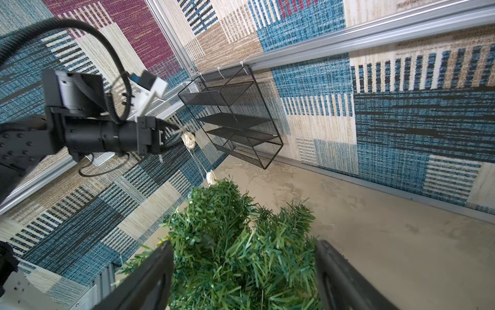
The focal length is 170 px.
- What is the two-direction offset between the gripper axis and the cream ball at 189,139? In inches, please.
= 4.6 to the left; 1.9 down
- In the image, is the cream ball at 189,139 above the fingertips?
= yes
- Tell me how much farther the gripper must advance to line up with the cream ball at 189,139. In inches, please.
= 10.7
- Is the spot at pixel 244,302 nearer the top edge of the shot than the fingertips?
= no
